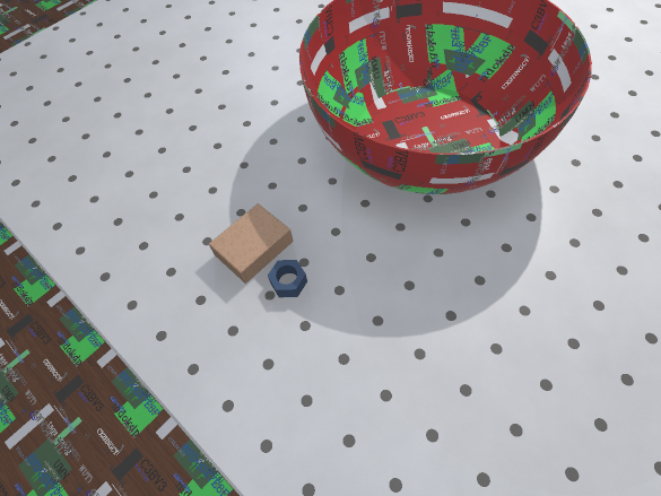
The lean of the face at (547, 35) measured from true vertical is 9°.
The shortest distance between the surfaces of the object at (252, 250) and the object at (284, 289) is 1 cm.
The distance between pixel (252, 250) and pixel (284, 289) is 4 cm.
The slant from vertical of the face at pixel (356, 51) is 25°.
